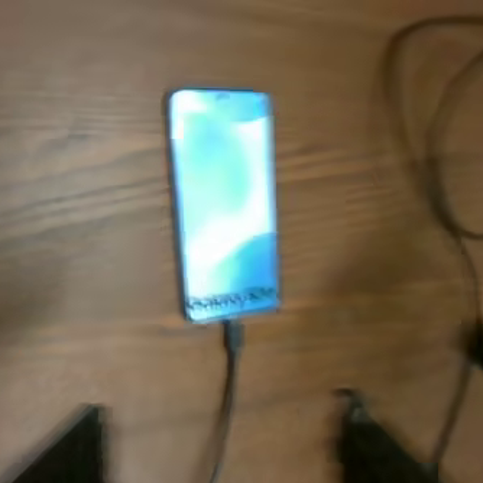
How long is the phone in reality? A rough figure will do. Tell me briefly. Answer: 15 centimeters, roughly.
please estimate depth for the phone
A rough figure will do. Tell me briefly. Answer: The phone sits about 31 centimeters away.
